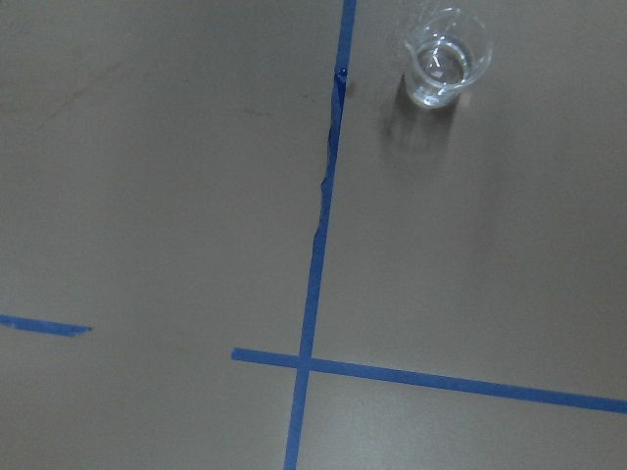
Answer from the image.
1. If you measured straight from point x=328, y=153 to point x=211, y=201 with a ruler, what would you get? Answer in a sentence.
Between point x=328, y=153 and point x=211, y=201, the distance is 10.0 cm.
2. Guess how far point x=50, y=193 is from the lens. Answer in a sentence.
Measured from the camera, point x=50, y=193 is 37.0 cm away.
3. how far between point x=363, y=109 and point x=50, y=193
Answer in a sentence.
The distance separating point x=363, y=109 and point x=50, y=193 is roughly 26.2 cm.
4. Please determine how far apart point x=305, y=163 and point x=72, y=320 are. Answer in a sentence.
As the crow flies, point x=305, y=163 to point x=72, y=320 is 23.2 cm.
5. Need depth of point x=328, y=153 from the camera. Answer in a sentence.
The z-distance from the camera to point x=328, y=153 is 35.0 cm.
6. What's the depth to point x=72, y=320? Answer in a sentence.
The distance between the lens and point x=72, y=320 is 37.3 cm.
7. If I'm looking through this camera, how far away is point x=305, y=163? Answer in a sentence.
The image puts point x=305, y=163 at a depth of 35.2 cm.
